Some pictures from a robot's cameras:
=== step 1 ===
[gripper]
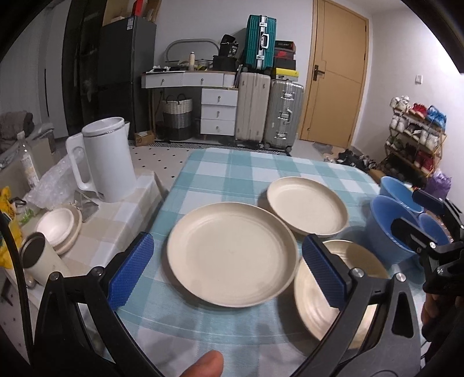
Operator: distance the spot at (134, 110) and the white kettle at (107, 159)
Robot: 1.79 m.
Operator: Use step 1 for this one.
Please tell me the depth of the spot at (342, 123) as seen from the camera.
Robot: 2.39 m.
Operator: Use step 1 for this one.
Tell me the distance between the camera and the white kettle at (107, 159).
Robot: 0.48 m.
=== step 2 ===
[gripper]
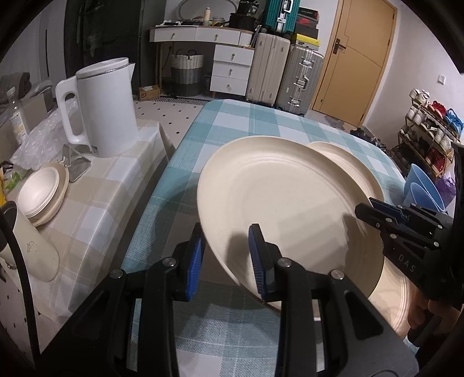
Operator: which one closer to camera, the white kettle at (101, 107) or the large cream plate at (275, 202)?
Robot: The large cream plate.
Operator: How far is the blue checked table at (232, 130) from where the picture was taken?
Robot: 0.41 m.
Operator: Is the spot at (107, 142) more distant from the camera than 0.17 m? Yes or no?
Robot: Yes.
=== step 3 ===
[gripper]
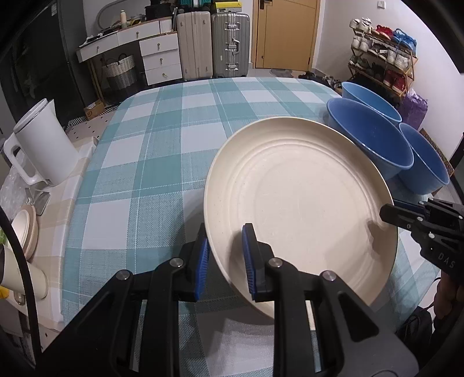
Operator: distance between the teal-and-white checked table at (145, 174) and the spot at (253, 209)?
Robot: 0.21 m.
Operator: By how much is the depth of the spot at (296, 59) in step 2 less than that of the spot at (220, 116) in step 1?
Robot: 0.57 m.
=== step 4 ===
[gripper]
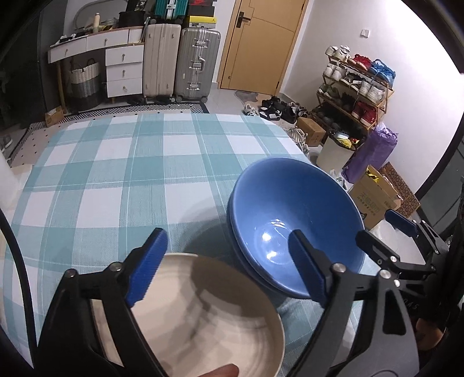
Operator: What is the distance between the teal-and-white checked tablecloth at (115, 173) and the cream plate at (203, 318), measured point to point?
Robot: 0.31 m.
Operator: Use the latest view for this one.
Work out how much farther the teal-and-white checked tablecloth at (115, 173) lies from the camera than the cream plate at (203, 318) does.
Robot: 0.15 m.
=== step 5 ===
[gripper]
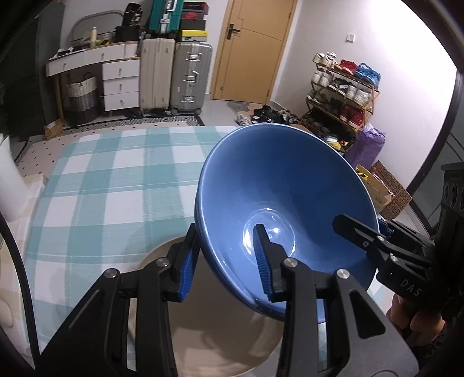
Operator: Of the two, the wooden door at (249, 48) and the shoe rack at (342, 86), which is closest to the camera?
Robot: The shoe rack.
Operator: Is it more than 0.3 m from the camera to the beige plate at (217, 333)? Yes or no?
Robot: No.
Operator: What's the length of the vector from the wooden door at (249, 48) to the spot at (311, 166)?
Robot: 2.74 m.
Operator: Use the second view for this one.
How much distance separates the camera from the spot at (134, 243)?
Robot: 0.19 m.
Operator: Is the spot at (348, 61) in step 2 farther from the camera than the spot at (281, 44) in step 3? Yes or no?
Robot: No.
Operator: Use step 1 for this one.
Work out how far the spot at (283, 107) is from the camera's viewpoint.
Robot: 1.85 m.
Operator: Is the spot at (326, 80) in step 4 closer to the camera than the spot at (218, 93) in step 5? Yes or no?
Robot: Yes.
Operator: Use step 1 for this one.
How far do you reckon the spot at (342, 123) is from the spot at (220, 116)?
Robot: 2.06 m.
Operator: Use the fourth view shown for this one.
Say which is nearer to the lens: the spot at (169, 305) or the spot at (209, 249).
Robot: The spot at (169, 305).
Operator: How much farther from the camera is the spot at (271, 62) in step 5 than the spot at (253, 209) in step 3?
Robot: 2.20 m.
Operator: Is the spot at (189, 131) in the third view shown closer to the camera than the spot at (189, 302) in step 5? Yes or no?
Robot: No.
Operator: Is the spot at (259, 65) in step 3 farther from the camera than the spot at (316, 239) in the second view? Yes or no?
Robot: Yes.
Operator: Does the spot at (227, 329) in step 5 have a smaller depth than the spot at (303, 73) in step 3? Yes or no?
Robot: Yes.
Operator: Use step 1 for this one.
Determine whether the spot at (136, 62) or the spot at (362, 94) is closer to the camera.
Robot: The spot at (136, 62).
